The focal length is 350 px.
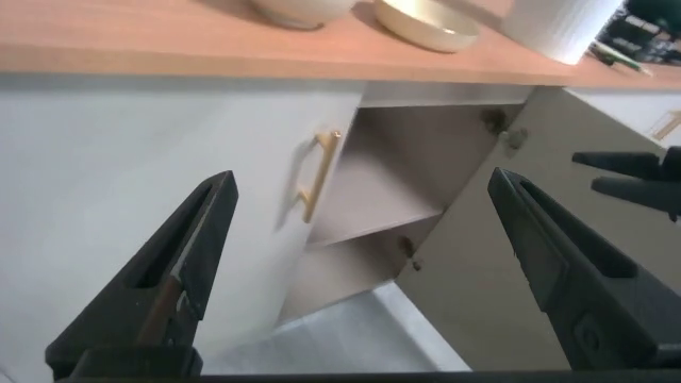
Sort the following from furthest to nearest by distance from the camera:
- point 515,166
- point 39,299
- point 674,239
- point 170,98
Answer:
point 515,166, point 674,239, point 39,299, point 170,98

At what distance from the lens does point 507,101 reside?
55.6 cm

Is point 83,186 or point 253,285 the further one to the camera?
point 253,285

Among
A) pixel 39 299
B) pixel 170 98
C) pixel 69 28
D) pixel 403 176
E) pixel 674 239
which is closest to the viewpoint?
pixel 69 28

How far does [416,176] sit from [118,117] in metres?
0.688

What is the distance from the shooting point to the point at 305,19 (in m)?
0.309

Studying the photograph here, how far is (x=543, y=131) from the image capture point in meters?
0.581

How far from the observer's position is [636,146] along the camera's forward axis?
488mm

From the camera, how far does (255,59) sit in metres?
0.249

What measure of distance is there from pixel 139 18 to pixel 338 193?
526 millimetres

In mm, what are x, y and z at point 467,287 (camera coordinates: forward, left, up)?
(775, -285, -210)

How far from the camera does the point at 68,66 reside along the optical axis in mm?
192

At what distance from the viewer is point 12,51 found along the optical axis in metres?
0.175

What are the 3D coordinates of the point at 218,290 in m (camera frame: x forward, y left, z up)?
(0.513, 0.181, -0.144)

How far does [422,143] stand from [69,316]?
27.49 inches

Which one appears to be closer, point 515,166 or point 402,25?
point 402,25

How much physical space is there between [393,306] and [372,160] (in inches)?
17.90

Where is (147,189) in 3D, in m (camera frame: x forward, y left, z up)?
(0.303, 0.170, 0.004)

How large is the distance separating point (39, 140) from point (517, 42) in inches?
25.62

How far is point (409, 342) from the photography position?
37.91 inches

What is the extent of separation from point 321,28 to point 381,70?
73mm

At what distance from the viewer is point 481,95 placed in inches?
19.42
